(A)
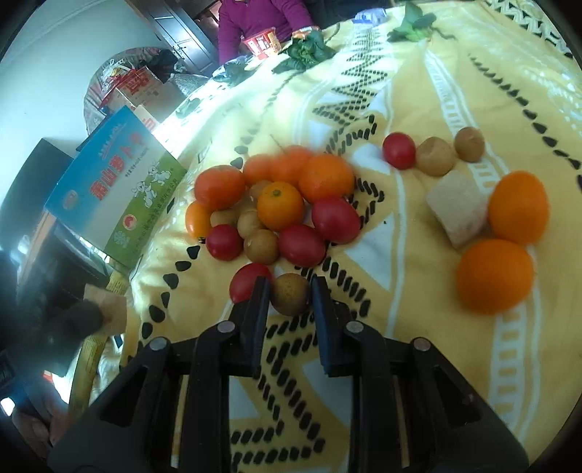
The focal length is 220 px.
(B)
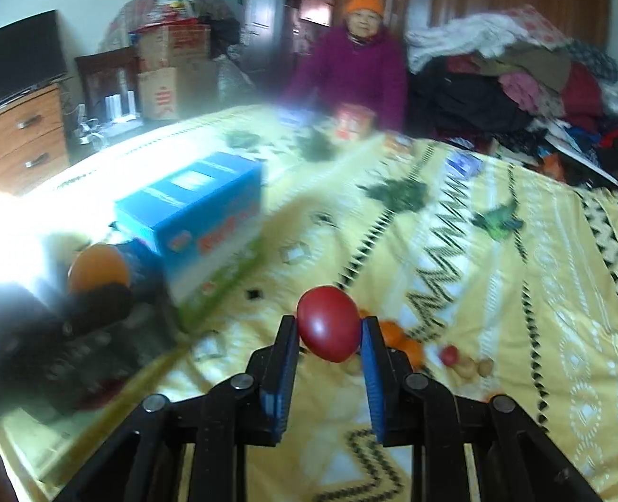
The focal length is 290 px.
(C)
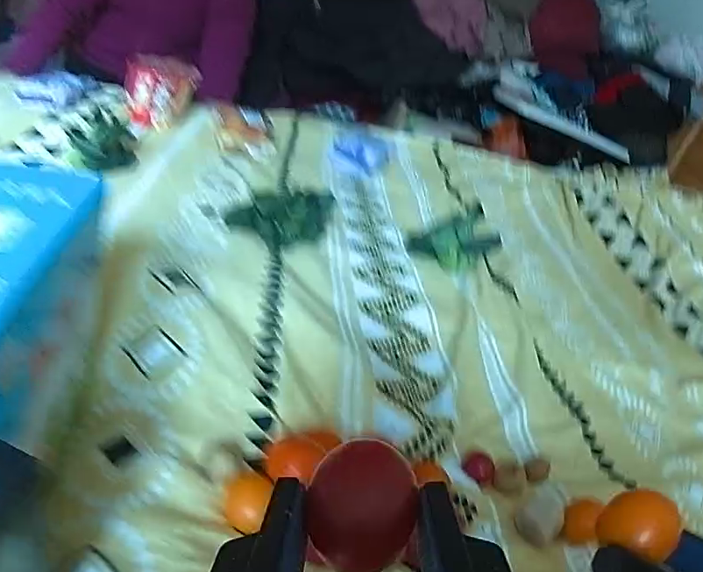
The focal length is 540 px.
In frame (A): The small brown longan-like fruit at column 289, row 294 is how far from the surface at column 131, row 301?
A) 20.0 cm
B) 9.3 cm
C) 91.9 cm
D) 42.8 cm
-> A
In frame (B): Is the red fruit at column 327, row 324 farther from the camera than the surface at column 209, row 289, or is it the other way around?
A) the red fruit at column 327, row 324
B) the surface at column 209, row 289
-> B
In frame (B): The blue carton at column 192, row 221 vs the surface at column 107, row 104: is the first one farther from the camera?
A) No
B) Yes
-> A
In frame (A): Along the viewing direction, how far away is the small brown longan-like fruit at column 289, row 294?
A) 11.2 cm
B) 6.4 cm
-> A
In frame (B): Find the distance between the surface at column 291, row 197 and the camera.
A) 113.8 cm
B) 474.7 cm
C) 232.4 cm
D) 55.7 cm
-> D
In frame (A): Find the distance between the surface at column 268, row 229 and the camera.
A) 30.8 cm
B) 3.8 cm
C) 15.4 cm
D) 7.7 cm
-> C
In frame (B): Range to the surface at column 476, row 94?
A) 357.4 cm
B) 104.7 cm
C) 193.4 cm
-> B
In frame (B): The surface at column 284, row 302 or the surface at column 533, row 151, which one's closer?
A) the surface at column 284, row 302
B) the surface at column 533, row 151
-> A
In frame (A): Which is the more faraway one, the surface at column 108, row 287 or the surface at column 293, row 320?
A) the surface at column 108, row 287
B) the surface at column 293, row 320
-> A
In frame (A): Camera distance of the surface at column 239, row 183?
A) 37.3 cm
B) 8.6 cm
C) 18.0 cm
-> C
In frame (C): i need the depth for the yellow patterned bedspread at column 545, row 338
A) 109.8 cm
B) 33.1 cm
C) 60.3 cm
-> C
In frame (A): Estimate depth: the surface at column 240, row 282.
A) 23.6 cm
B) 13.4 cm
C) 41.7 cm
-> B
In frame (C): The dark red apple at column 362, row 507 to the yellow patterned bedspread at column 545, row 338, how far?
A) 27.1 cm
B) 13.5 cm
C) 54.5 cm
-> C
